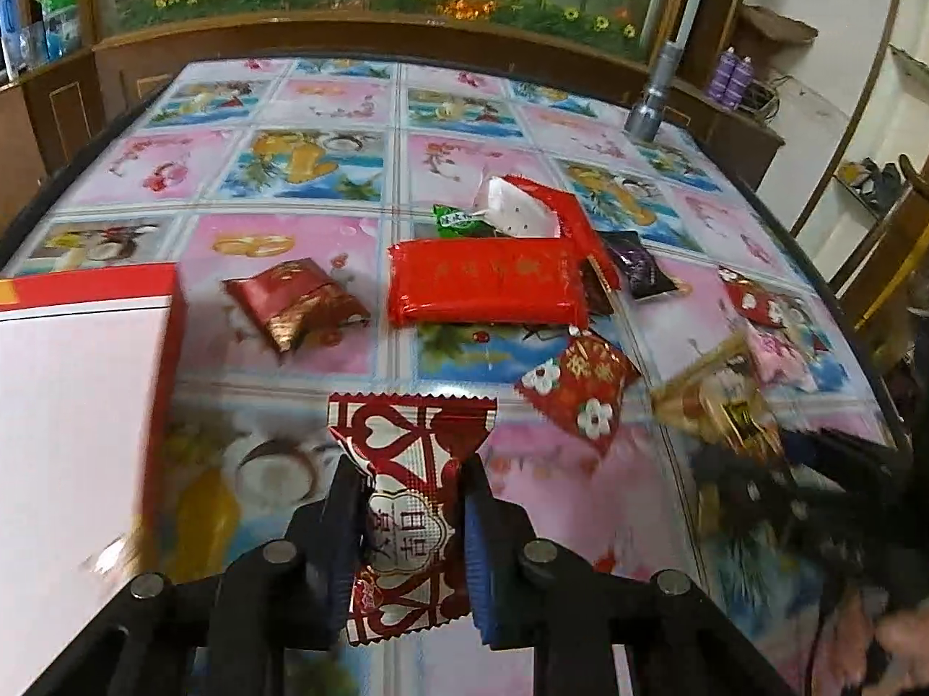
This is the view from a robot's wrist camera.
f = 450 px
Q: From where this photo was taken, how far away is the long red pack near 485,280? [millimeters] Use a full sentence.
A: In camera coordinates, the long red pack near 485,280 has a depth of 222 millimeters.
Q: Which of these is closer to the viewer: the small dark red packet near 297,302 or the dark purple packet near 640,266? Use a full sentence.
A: Depth-wise, of the small dark red packet near 297,302 and the dark purple packet near 640,266, the nearer is the small dark red packet.
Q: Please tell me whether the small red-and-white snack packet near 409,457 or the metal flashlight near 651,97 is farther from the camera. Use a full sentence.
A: Ranking the small red-and-white snack packet near 409,457 and the metal flashlight near 651,97 by depth, the farther comes out as the metal flashlight.
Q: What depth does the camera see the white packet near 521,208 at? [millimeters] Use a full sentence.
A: From the viewpoint of this photo, the white packet near 521,208 is 256 millimeters away.
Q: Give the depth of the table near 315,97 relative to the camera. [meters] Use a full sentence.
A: Along the camera's viewing axis, the table near 315,97 is 0.430 meters out.
